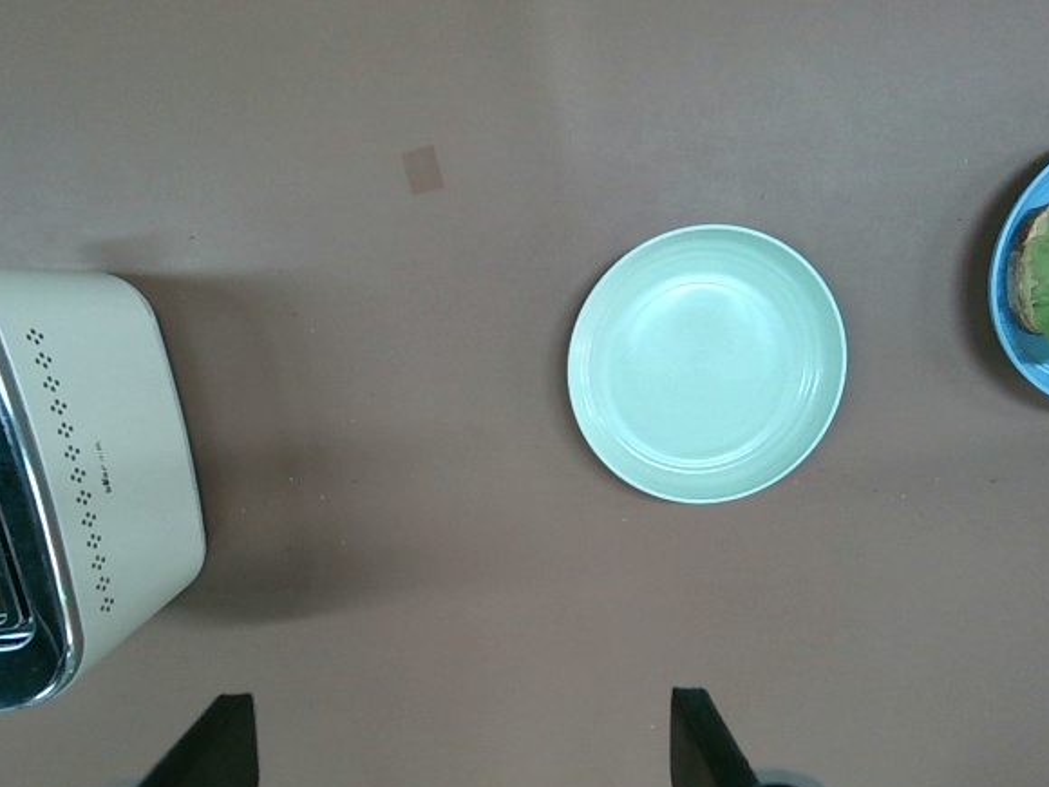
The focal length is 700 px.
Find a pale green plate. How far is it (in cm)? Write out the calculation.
Location: (709, 360)
Edge pixels: (568, 364), (845, 364)
Apparent size = 845 - 568 = 277 px
Real size ~ 20.1 cm
Distance from the camera = focal length * real size / apparent size = 700 * 20.1 / 277 = 50.8 cm
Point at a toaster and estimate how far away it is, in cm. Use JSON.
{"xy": [66, 532], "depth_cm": 38.1}
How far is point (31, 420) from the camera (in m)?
0.366
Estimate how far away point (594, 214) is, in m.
0.505
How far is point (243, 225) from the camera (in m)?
0.511
